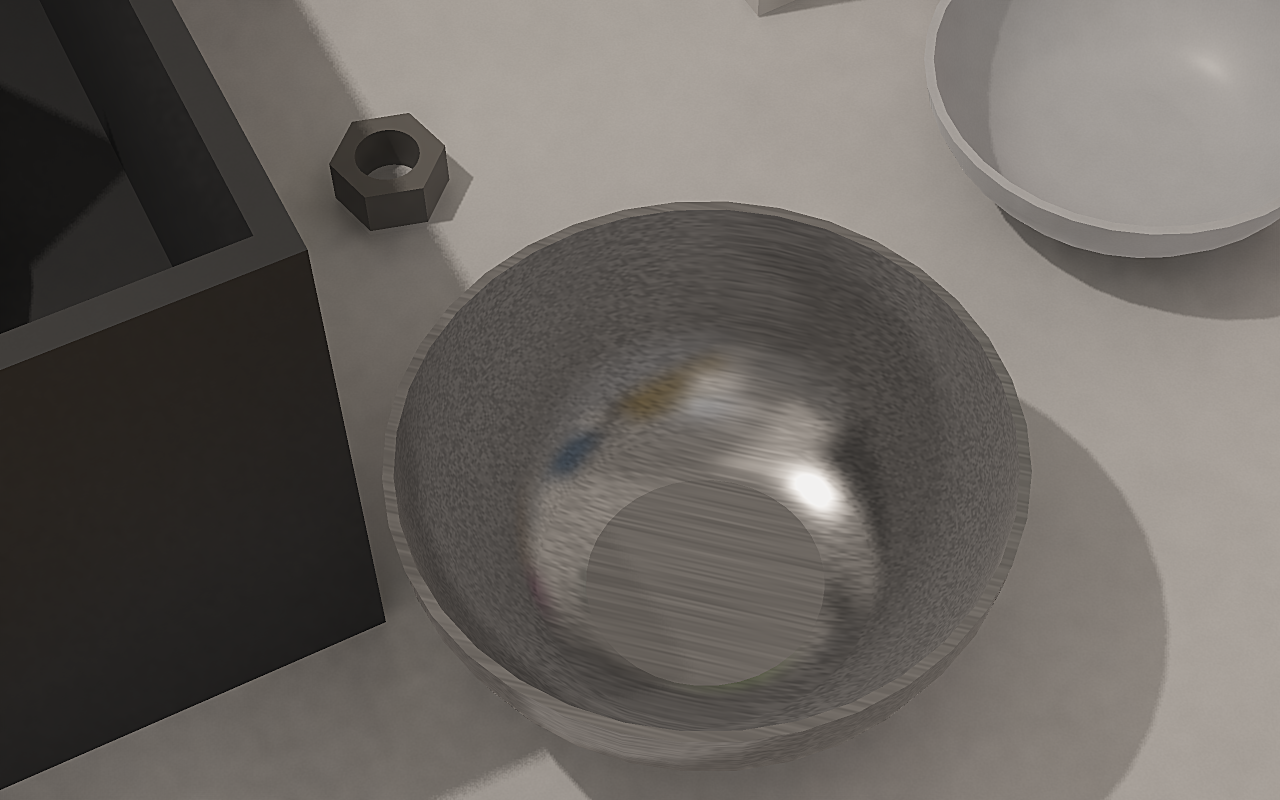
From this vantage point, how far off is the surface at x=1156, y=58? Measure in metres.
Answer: 0.800 meters from the camera.
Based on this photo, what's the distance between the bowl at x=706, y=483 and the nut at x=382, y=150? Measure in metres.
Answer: ~0.163 meters
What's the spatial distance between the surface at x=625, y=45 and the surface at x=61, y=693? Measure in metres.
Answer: About 0.302 meters apart.
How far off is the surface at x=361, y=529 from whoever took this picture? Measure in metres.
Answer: Close to 0.649 meters.
